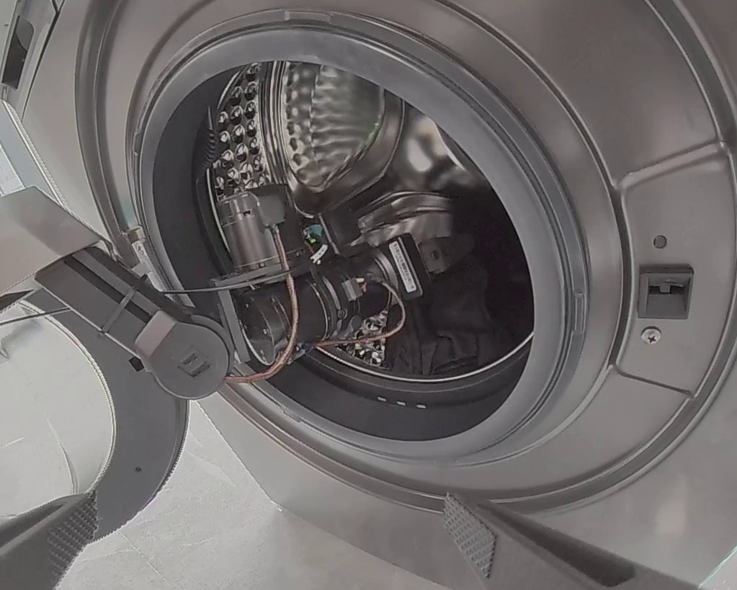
From the camera, how far is the point at [554, 489]?
Options: 36.1cm | 23.1cm
23.1cm

depth of the point at [560, 348]
Options: 17.2cm | 12.1cm
17.2cm

Give an estimate of the distance between the point at [520, 17] and the point at [560, 348].
Options: 29.1cm | 13.5cm | 6.3cm
13.5cm

